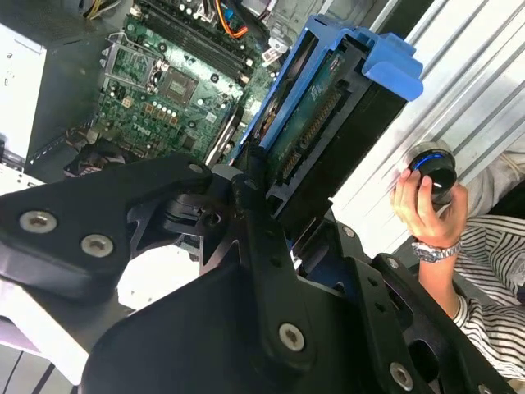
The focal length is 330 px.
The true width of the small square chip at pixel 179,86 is 0.039 m.
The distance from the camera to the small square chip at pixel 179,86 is 0.437 m.
